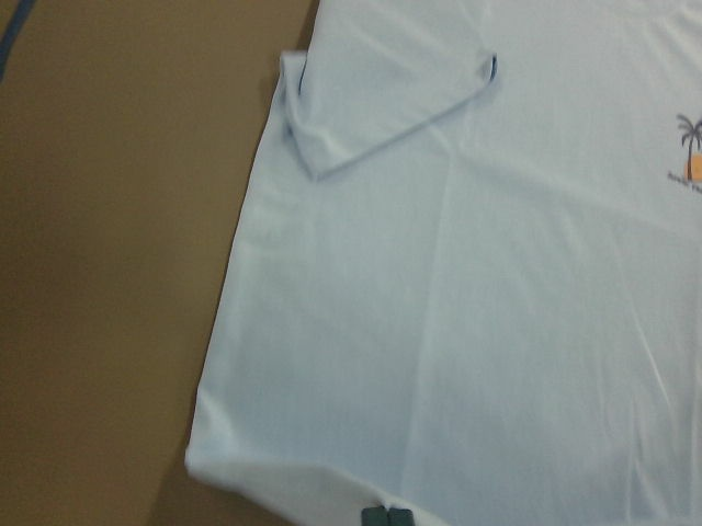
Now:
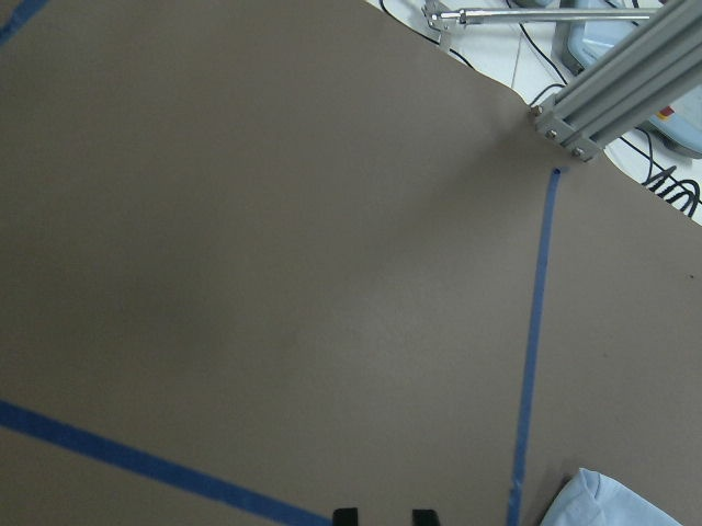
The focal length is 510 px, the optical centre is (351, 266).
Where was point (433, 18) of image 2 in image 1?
out of view
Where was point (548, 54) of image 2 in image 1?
out of view
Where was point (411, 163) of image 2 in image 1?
out of view
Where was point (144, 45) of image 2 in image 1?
out of view
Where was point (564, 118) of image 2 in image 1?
out of view
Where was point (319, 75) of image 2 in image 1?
out of view
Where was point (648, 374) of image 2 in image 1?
out of view
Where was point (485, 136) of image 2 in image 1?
out of view
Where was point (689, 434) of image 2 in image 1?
out of view
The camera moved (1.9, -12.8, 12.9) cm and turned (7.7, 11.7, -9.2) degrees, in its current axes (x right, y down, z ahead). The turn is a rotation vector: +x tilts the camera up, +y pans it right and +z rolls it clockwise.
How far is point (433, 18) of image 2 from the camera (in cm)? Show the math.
Match in image 1: out of view, so can't triangulate
Depth: about 62.3 cm
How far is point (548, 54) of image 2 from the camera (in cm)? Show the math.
Match in image 1: out of view, so can't triangulate
Depth: about 75.1 cm
